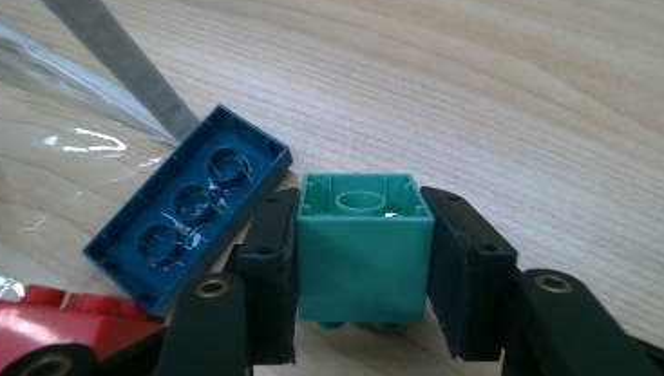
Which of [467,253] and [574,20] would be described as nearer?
[467,253]

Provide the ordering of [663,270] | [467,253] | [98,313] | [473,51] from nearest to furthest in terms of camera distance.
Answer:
[467,253]
[98,313]
[663,270]
[473,51]

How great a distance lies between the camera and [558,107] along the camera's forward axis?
0.139 m

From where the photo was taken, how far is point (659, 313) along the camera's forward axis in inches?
4.41

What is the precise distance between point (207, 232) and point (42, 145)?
3.23 inches

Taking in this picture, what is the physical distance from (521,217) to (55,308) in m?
0.134

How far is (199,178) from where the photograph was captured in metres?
0.129

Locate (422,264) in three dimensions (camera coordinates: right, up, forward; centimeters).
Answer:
(1.9, -1.6, 8.3)

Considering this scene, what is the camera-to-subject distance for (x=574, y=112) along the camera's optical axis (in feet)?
0.453

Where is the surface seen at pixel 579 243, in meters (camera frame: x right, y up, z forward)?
(0.076, -0.017, 0.121)

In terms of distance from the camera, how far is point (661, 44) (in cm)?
14.7

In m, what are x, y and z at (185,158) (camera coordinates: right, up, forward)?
(-0.049, 0.010, 0.130)

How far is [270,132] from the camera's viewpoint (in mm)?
144

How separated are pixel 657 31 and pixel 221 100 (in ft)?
0.547

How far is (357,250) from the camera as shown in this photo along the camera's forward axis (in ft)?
0.269

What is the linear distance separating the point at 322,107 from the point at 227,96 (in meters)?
0.038

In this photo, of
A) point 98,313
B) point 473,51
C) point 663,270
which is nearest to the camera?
point 98,313

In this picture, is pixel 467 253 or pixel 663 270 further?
pixel 663 270

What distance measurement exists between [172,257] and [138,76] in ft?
0.175

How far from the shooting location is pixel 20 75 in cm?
16.2

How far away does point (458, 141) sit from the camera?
0.137 meters

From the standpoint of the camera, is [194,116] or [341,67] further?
[341,67]

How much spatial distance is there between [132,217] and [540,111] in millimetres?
142
